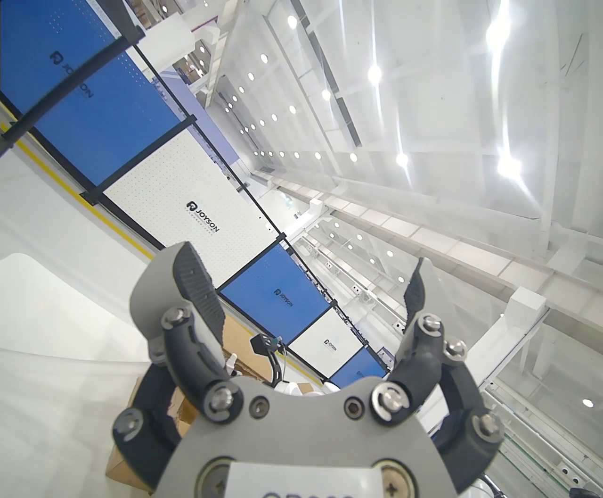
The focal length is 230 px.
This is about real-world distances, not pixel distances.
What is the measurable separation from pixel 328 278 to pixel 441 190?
687.1 cm

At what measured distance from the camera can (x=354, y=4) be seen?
703.9 centimetres

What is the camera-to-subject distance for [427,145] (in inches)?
341.27

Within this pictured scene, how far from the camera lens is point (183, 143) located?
2.002 meters

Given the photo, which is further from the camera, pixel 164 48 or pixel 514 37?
pixel 164 48

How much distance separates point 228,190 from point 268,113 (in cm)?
1455.4

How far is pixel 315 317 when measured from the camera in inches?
140.08

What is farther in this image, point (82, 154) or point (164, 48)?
point (164, 48)

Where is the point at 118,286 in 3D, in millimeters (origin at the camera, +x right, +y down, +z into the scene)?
(-1314, 264, 1504)

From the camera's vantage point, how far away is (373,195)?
11.961 metres

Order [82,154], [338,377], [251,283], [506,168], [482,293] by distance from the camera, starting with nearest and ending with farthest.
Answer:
[82,154], [251,283], [338,377], [506,168], [482,293]

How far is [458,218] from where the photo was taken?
911.8cm

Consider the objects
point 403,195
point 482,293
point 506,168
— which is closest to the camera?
point 506,168

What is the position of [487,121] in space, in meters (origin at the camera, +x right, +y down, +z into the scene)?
(5.666, -4.027, 6.738)

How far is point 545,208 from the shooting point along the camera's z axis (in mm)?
6745

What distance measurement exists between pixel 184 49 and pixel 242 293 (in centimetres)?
1185.8

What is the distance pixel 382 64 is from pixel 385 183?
4998 mm

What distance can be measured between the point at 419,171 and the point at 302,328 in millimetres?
9063

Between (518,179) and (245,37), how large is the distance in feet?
47.214

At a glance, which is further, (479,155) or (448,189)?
(448,189)

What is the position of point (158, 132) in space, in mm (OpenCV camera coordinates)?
(-1303, -1015, 1888)

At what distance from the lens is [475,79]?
20.488 ft

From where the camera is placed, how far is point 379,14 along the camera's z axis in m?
6.739
